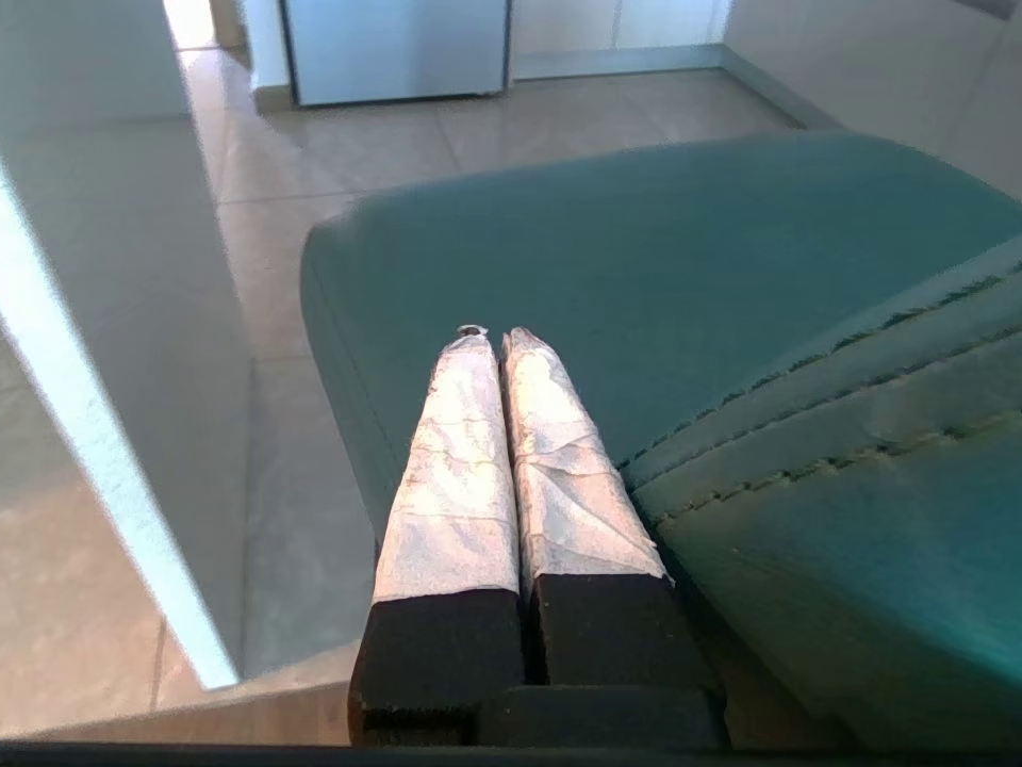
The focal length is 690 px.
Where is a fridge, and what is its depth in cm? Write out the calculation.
Pixel: (375, 49)
Opposite edges: (290, 53), (507, 53)
Apparent span = 507 − 290 = 217 px
True span ≈ 63.5 cm
Distance = focal length × true span ÷ apparent span = 690 × 63.5 ÷ 217 = 201.9 cm
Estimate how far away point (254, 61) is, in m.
1.98
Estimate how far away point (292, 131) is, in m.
1.95
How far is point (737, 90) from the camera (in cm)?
217.0
